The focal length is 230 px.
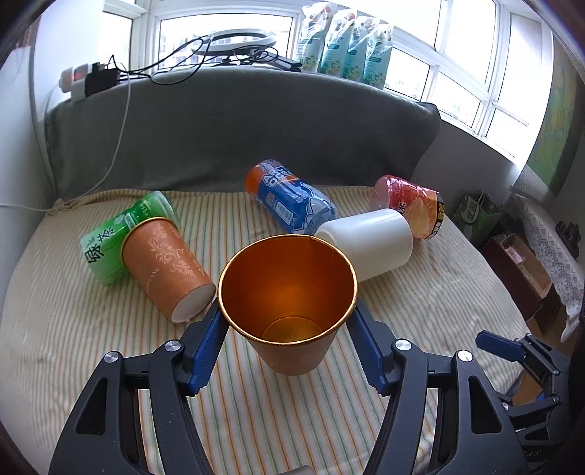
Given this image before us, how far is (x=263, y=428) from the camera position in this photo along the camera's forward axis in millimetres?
132

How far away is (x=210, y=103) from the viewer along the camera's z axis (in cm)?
28.9

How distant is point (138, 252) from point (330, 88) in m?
0.37

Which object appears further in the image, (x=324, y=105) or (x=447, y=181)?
(x=447, y=181)

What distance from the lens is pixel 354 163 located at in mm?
430

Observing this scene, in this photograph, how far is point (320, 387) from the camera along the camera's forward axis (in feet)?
0.53

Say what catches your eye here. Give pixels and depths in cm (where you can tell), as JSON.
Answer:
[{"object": "bag", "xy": [512, 251]}, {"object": "green tea bottle", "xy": [120, 234], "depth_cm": 18.6}, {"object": "orange paper cup", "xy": [288, 292], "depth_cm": 15.5}, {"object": "red-orange bottle", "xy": [409, 204], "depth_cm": 26.7}, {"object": "white cup", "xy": [369, 243], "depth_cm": 20.9}, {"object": "striped cloth", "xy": [402, 310], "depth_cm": 22.7}]

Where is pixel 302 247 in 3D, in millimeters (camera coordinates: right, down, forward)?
(8, 3, 138)

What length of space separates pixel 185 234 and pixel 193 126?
181 mm

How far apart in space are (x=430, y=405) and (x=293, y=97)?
17.94 inches

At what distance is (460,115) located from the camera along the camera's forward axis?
1.11 metres

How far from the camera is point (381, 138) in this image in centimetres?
39.9

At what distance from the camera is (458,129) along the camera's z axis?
0.41 metres

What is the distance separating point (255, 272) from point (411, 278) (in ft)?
0.74

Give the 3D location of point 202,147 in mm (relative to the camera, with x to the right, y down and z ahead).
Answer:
(-145, -160, 336)

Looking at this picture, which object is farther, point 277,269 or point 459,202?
point 459,202

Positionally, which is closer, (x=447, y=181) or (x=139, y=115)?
(x=139, y=115)

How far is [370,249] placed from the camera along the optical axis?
0.21 m
